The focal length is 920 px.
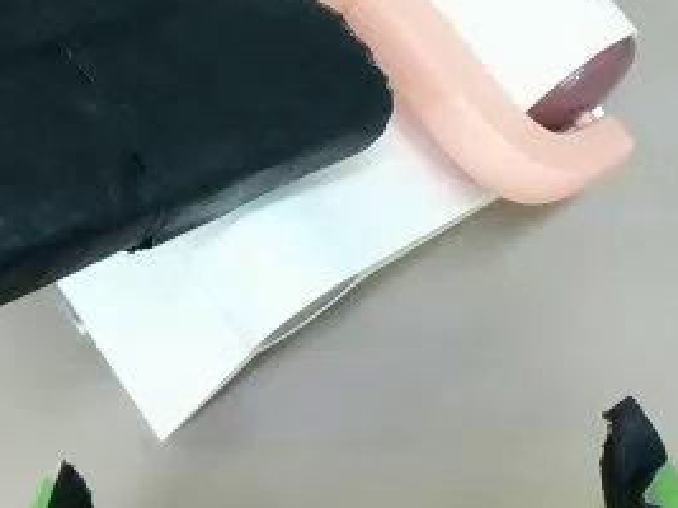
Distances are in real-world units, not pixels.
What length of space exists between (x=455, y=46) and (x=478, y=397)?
98mm

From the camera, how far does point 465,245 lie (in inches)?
9.62

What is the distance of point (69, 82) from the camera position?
125 mm

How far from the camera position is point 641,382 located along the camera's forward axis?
0.777 feet

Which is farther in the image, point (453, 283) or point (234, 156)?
point (453, 283)

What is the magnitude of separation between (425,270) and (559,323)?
39 millimetres

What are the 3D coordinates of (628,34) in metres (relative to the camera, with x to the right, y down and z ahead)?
(0.064, -0.047, 0.192)

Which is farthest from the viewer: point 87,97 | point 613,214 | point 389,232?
point 613,214

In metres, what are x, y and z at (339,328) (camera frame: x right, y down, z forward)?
(0.000, 0.020, 0.246)

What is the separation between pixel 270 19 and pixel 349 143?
0.080ft

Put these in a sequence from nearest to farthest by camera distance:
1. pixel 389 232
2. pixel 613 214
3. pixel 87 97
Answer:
pixel 87 97 → pixel 389 232 → pixel 613 214

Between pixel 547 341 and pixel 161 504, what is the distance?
114mm

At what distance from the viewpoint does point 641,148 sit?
0.791 ft

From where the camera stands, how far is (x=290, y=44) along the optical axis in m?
0.149

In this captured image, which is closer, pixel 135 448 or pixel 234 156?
pixel 234 156

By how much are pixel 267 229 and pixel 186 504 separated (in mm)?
118

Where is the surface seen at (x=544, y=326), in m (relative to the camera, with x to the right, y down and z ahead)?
(0.055, 0.020, 0.241)

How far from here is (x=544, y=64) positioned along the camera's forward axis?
0.614 feet

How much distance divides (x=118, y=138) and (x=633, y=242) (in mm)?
160

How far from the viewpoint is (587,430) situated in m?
0.237

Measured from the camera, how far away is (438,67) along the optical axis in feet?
0.607

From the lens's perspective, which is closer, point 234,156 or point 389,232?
point 234,156

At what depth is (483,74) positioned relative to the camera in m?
0.188
